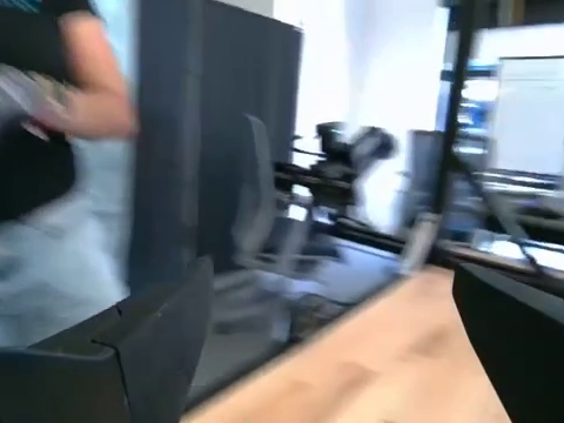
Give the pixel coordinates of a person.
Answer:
[29, 129]

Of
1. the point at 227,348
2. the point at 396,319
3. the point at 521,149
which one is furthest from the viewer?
the point at 521,149

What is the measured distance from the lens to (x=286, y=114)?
5.782 ft

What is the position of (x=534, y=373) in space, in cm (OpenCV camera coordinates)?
(5.2, 3.3, 7.5)

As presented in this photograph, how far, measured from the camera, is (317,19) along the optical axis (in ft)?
8.042

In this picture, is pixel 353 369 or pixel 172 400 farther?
pixel 353 369

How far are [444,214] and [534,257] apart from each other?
0.205 metres

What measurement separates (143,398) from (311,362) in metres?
0.387

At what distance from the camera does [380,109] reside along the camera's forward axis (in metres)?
2.596

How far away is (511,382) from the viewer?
3.20 inches

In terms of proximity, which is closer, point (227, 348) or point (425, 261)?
point (227, 348)

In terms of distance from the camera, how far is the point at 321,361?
0.428m

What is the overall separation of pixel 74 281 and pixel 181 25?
1053 mm

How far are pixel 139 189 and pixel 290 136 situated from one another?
71.4 cm

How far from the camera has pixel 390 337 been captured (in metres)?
0.485

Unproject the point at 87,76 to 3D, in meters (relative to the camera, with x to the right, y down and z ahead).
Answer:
(-0.327, -0.227, 0.660)

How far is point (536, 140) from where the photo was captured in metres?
1.891

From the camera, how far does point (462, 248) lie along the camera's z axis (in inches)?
31.29
